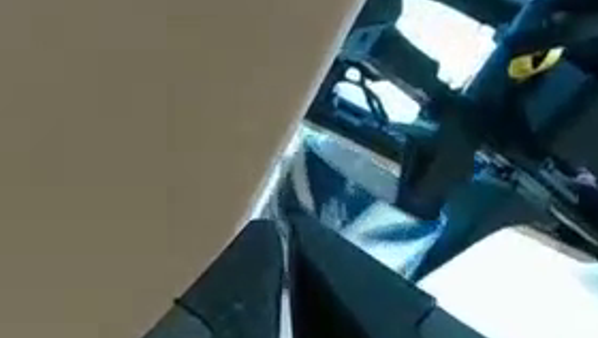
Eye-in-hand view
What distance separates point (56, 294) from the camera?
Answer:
166 mm.
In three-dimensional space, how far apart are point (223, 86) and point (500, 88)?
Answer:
244 mm.
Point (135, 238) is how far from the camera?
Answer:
159 mm.
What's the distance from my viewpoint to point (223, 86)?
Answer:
145 mm.
